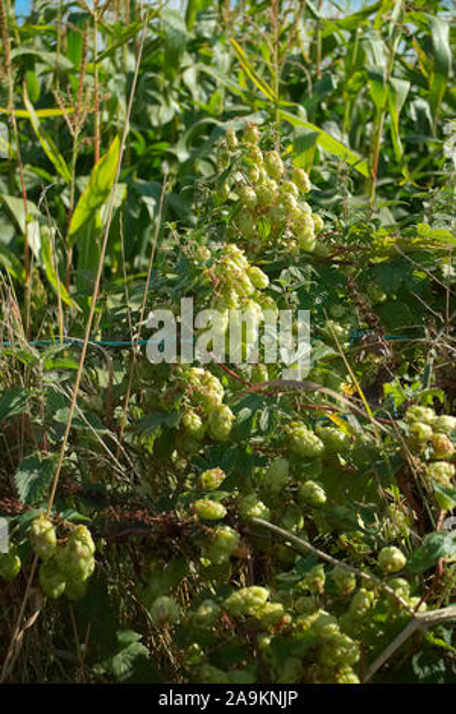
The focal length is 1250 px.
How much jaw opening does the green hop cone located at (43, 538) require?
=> 0.02 m
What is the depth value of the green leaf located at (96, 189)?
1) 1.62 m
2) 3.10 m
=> 1)
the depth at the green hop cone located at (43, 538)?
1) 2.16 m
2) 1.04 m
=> 2)
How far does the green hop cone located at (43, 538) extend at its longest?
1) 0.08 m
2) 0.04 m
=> 2)
